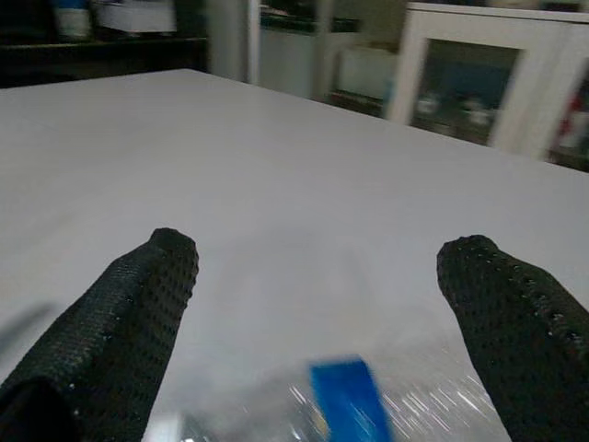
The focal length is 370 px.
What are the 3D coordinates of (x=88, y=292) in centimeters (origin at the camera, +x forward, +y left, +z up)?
(6.9, 3.9, -1.4)

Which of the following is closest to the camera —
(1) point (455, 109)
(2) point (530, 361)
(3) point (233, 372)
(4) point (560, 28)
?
(2) point (530, 361)

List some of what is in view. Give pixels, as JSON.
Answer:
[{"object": "bottle", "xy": [345, 401]}]

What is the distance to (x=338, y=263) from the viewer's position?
0.881 feet

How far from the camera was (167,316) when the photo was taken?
80 millimetres

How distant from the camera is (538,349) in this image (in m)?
0.064

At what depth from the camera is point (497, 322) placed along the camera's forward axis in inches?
2.99

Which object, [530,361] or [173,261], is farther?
[173,261]

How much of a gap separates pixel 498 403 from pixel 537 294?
0.025m

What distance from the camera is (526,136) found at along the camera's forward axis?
0.861 m

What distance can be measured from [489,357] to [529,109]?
3.122ft

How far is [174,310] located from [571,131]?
3.418 ft

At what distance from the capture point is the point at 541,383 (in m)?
0.063

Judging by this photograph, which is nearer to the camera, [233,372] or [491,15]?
[233,372]

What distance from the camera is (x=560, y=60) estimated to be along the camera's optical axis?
0.785 metres

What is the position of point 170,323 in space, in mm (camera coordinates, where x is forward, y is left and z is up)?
(82, 27, -24)

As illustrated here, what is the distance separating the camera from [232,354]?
0.193m

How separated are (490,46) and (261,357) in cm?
92.1
